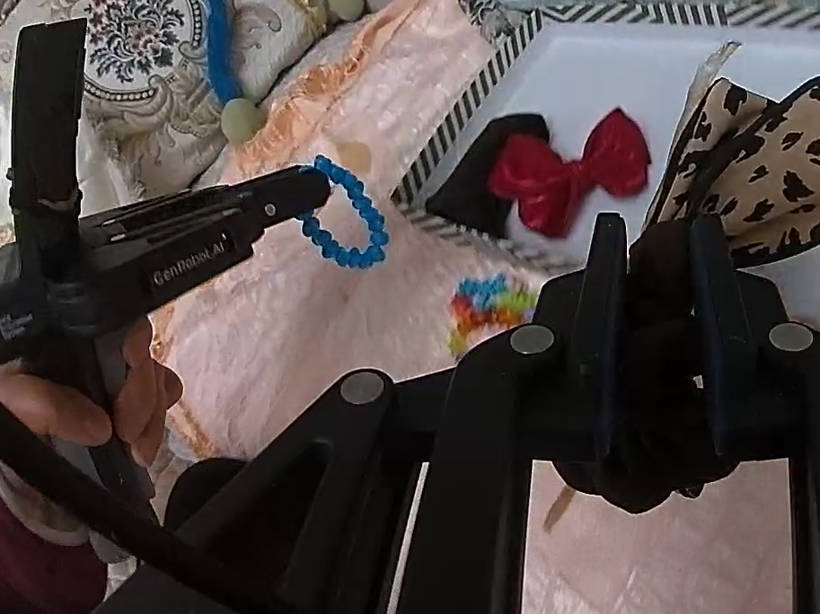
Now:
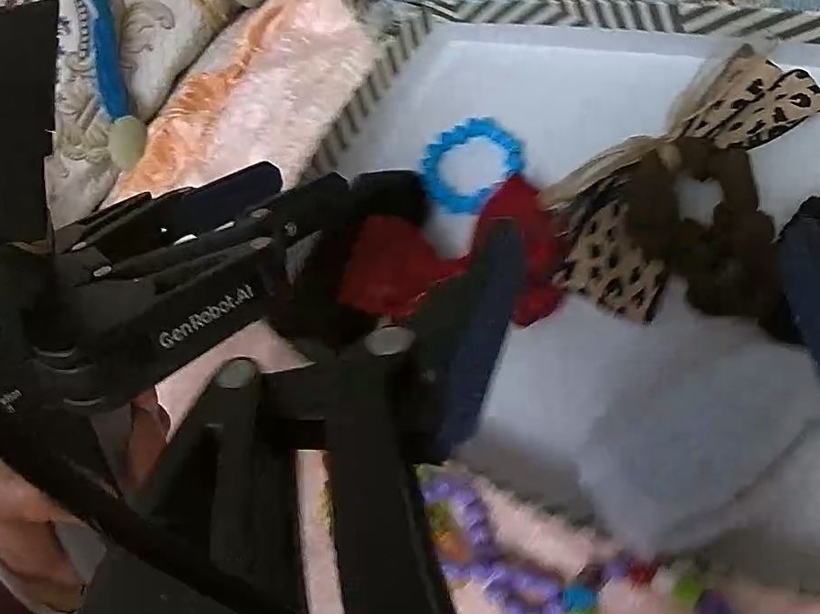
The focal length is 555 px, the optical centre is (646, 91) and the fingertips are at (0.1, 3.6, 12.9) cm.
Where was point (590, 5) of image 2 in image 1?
[663, 9]
